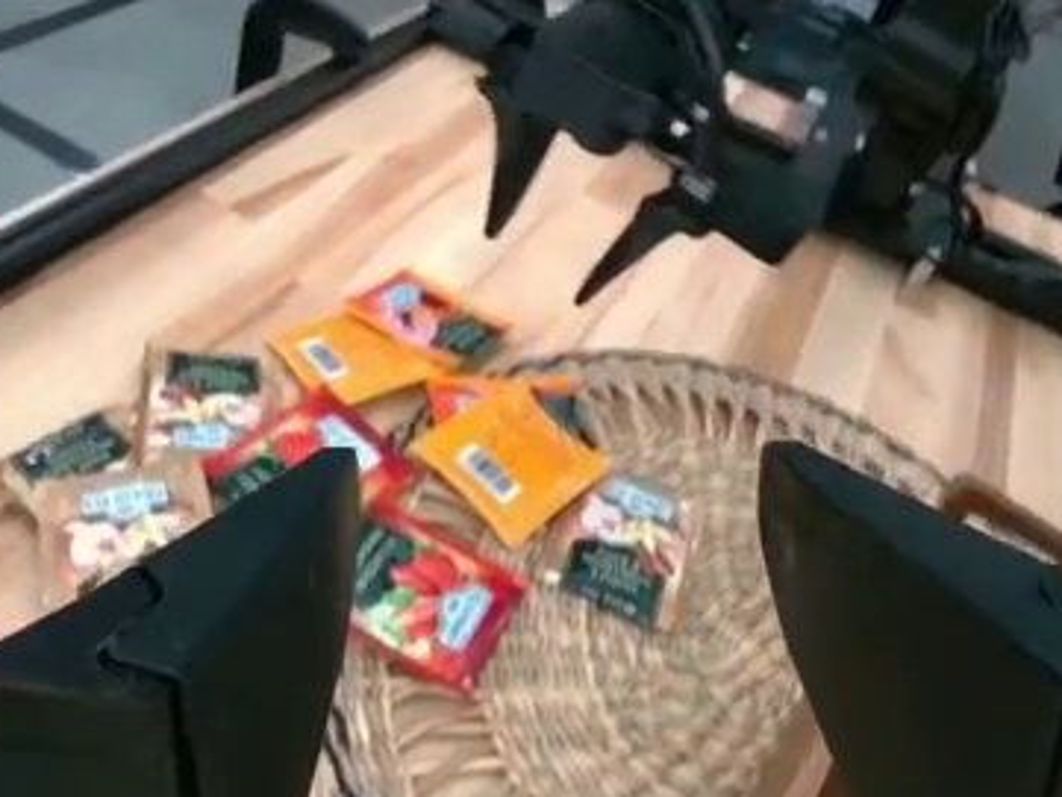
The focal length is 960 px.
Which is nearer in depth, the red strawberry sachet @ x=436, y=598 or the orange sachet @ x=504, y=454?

The red strawberry sachet

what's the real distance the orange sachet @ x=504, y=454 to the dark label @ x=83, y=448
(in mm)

184 millimeters

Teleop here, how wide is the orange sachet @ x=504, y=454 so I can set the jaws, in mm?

65 millimeters

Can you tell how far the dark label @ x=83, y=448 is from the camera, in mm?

403 millimeters

